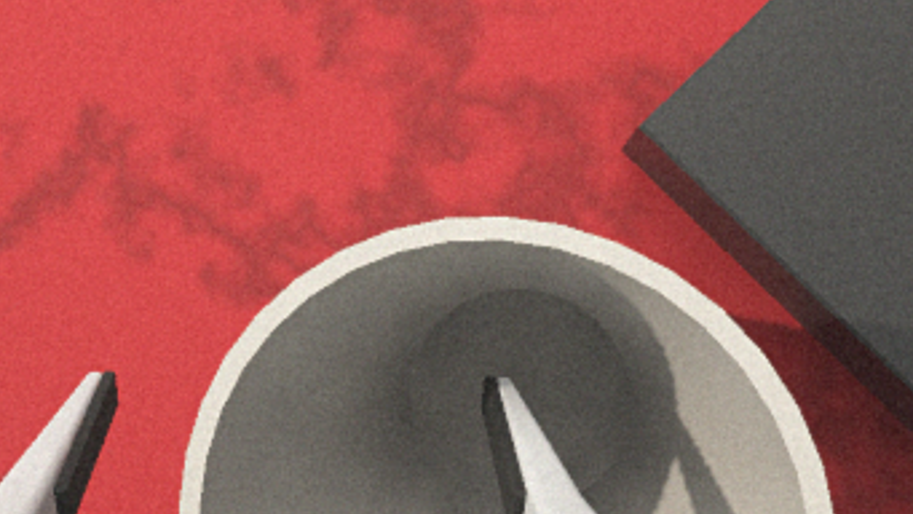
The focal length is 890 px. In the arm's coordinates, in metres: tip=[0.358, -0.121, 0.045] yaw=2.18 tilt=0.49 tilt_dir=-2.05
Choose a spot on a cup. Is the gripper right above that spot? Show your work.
Cup: pixel (402, 480)
Going straight down, the gripper lands at: (311, 383)
Gap right in the image ≈ 0.008 m
Gap up in the image ≈ -0.030 m
Image right, in the arm's axes = (cos(yaw), sin(yaw)) = (cos(2.18), sin(2.18)) = (-0.572, 0.820)
Image up, in the arm's axes = (-sin(yaw), cos(yaw)) = (-0.820, -0.572)
Move = gap right × image right + gap up × image up = 0.008 × (-0.572, 0.820) + (-0.030) × (-0.820, -0.572) = (0.020, 0.024) m
Target = tip + move = (0.358, -0.121) + (0.020, 0.024) = (0.378, -0.097) m
Distance to move = √(0.020² + 0.024²) = 0.031 m
Lined up (within 0.02 m)? 0.031 ≥ 0.02, so no
